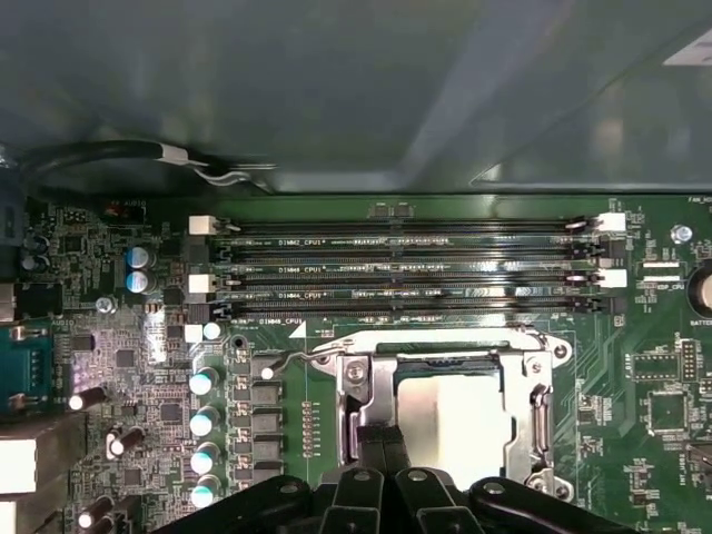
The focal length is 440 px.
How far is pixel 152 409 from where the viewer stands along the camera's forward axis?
167 mm

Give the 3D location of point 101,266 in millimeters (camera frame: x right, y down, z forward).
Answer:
(-96, -2, 167)

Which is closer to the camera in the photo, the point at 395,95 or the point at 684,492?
the point at 395,95

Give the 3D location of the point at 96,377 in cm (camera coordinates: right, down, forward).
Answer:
(-9.8, 4.0, 16.6)

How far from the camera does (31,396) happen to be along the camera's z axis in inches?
6.26

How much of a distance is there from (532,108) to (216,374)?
0.138 m

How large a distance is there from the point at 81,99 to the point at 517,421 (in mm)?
169

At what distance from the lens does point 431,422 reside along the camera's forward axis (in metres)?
0.164

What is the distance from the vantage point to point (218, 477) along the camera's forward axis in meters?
0.167

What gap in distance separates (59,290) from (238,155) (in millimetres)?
93

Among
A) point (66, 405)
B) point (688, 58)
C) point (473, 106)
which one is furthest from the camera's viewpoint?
point (66, 405)

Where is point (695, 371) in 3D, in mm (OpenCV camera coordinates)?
(140, 41, 178)

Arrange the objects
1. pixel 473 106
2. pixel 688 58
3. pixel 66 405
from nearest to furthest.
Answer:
1. pixel 688 58
2. pixel 473 106
3. pixel 66 405

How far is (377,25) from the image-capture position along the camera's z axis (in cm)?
6.7

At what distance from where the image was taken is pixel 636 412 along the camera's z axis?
0.579 ft

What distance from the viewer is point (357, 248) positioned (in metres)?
0.170

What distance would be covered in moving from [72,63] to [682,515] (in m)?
0.248

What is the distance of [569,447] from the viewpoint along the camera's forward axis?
0.573 feet

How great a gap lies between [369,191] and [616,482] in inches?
6.01

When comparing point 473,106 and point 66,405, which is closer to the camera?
point 473,106

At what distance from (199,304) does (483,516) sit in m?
0.108

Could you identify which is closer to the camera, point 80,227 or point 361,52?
point 361,52

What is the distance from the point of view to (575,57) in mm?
73
